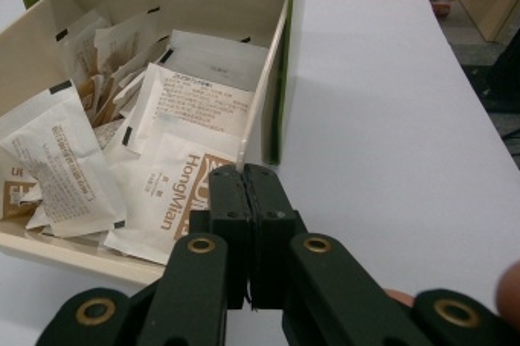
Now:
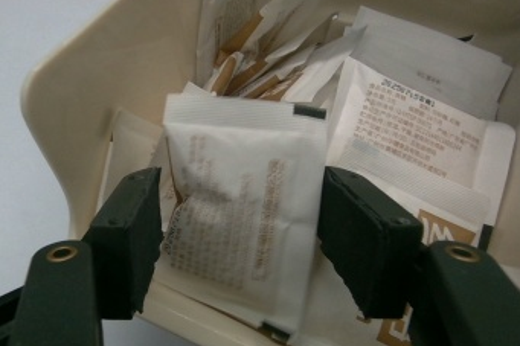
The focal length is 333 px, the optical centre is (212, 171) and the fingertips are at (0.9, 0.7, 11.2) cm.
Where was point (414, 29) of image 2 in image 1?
[208, 39]
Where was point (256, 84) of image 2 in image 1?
[111, 94]
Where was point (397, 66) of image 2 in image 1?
[197, 65]
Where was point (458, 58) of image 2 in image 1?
[239, 54]
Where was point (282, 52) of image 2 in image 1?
[122, 69]
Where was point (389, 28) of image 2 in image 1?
[192, 41]
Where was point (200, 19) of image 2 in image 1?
[61, 56]
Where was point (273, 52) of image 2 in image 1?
[117, 70]
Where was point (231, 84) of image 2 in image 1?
[100, 99]
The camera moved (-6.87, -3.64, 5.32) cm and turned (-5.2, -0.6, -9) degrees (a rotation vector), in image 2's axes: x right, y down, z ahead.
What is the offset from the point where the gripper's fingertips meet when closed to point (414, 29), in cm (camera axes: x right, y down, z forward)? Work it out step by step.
Match in image 1: (208, 39)
Lens distortion: small
Corrected for the turn = (208, 39) rotated by (5.2, 0.6, 9) degrees = (235, 4)
Shift in x = 235 - 414 = -179 px
Pixels from centre = 235 - 212 = 23 px
Depth = (focal length × move right - pixels from centre × move ahead) / shift = (333 × (-6.87) - 23 × 5.32) / (-179) = (-2287.71 - 122.36) / (-179) = -2410.07 / (-179) = 13.5 cm
Right of the camera = (x - centre x) × depth / focal length = (414 - 212) × 13.5 / 333 = 8.2 cm
Down from the camera = (y - centre y) × depth / focal length = (29 - 171) × 13.5 / 333 = -5.8 cm
Offset = (right, down, depth) - fingertips = (8.2, -5.8, 13.5) - (0.9, 0.7, 11.2) = (7.3, -6.5, 2.3) cm
Between the fingers? no
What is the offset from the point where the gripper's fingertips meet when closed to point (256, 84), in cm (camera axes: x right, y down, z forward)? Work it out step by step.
Match in image 1: (111, 94)
Lens distortion: small
Corrected for the turn = (111, 94) rotated by (5.2, 0.6, 9) degrees = (128, 47)
Shift in x = 128 - 256 = -128 px
Pixels from centre = 128 - 212 = -84 px
Depth = (focal length × move right - pixels from centre × move ahead) / shift = (333 × (-6.87) - (-84) × 5.32) / (-128) = (-2287.71 - (-446.88)) / (-128) = -1840.83 / (-128) = 14.4 cm
Right of the camera = (x - centre x) × depth / focal length = (256 - 212) × 14.4 / 333 = 1.9 cm
Down from the camera = (y - centre y) × depth / focal length = (84 - 171) × 14.4 / 333 = -3.8 cm
Offset = (right, down, depth) - fingertips = (1.9, -3.8, 14.4) - (0.9, 0.7, 11.2) = (1.0, -4.5, 3.2) cm
Between the fingers? no
